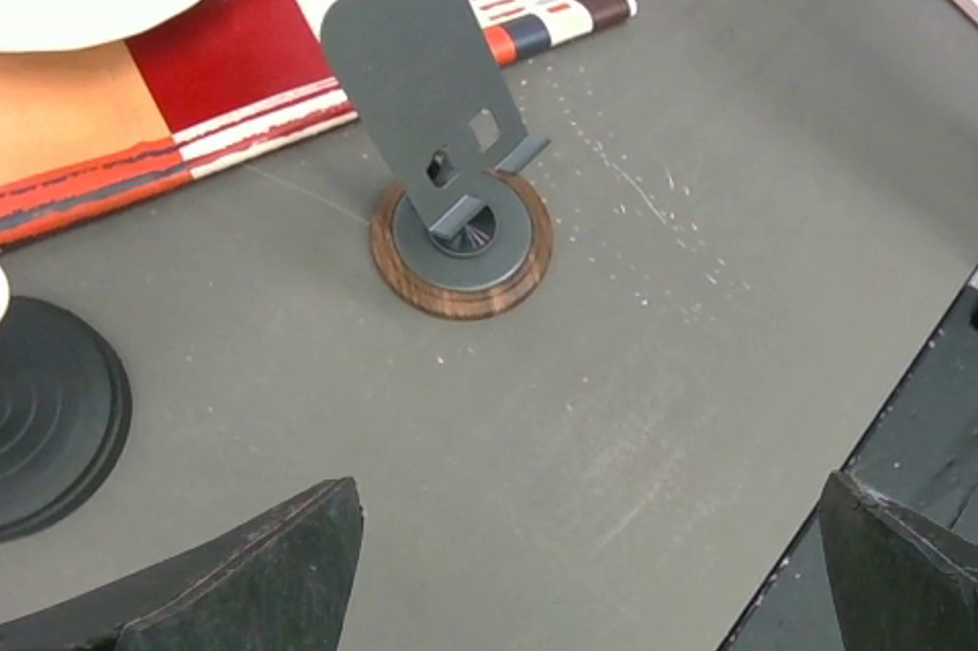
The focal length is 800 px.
> Say whether the black stand at pixel (25,435) is less than 700 mm from the pincer tips. Write 1 for yes and 0 for no.
1
